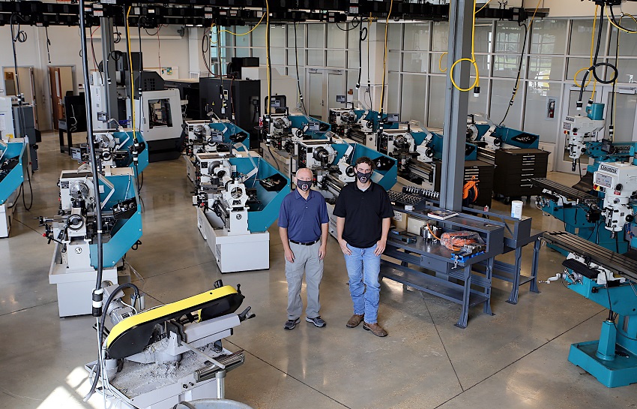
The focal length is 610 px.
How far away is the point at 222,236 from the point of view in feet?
22.0

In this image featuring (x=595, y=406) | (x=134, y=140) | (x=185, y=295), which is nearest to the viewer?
(x=595, y=406)

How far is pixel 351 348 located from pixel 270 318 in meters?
0.91

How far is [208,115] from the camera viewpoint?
460 inches

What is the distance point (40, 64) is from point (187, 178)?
28.1 feet

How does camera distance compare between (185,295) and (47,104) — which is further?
(47,104)

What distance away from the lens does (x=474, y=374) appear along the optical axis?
15.4ft

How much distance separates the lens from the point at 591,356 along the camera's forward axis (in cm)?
468

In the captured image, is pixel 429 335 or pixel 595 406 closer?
pixel 595 406

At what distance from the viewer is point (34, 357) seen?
491 centimetres

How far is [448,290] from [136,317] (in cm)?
343

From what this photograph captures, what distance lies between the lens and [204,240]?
311 inches

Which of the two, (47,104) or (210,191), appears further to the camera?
(47,104)

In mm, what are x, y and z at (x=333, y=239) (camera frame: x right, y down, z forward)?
(202, 453, 8047)

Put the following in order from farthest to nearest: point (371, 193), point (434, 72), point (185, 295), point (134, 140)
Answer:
1. point (434, 72)
2. point (134, 140)
3. point (185, 295)
4. point (371, 193)

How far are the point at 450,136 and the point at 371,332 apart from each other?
78.8 inches

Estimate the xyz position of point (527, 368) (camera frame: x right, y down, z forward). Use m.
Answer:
(1.64, 1.28, 4.80)

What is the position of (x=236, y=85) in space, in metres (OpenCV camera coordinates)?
(-1.80, -2.61, 13.40)

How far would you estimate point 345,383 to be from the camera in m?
4.56

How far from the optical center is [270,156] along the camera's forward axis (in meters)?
11.8

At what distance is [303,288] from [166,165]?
7.16 metres

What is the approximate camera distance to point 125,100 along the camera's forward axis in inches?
478

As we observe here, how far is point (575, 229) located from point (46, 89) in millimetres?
15084
